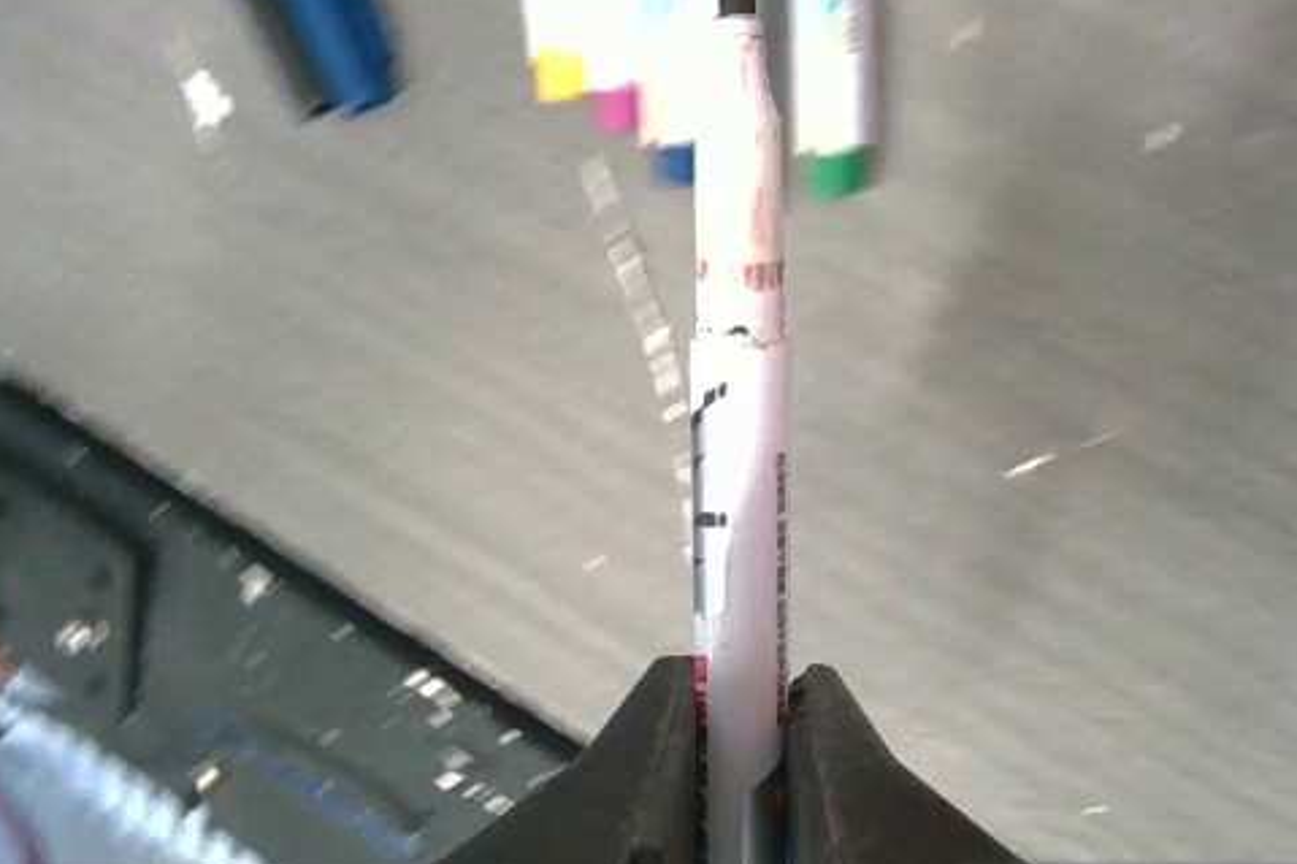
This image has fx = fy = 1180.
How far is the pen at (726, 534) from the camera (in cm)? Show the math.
True size ≈ 1.0 cm
Opposite edges: (694, 534), (786, 534)
Apparent size = 786 − 694 = 92 px
Depth = focal length × true size / apparent size = 1180 × 1.0 / 92 = 12.8 cm
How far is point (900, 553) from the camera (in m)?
0.23
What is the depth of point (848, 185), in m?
0.19
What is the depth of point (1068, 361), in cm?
19.7
